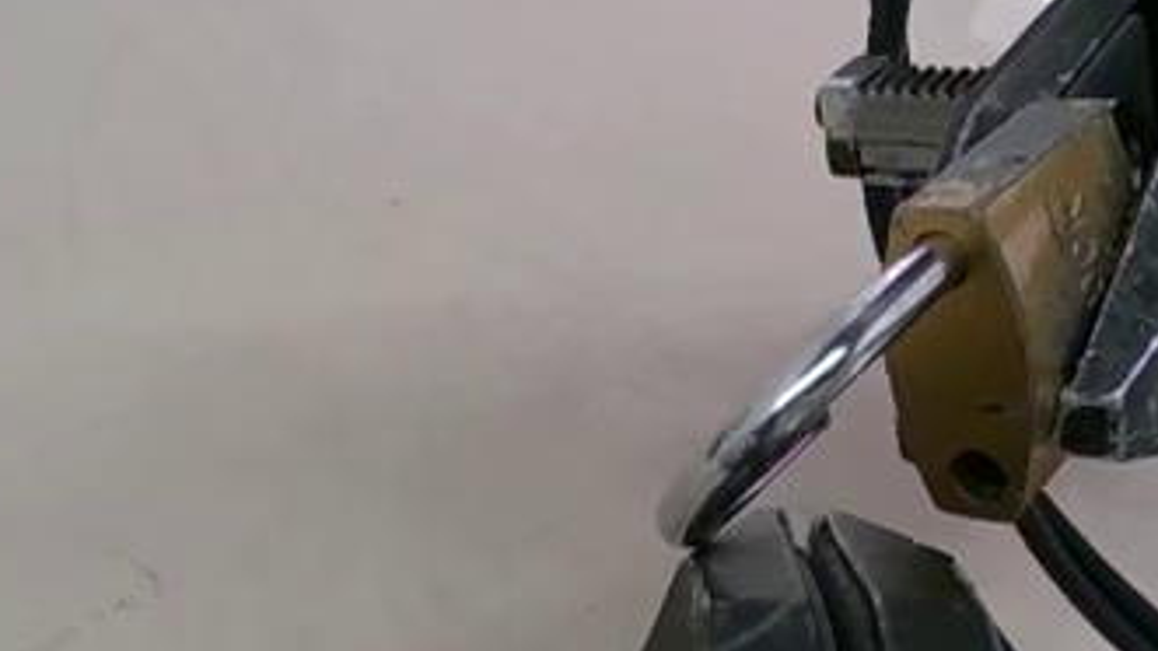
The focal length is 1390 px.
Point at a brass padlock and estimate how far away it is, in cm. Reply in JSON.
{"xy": [998, 337], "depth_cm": 9.1}
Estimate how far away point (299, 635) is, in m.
0.215
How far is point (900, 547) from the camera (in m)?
0.093
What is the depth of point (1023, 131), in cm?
9.9
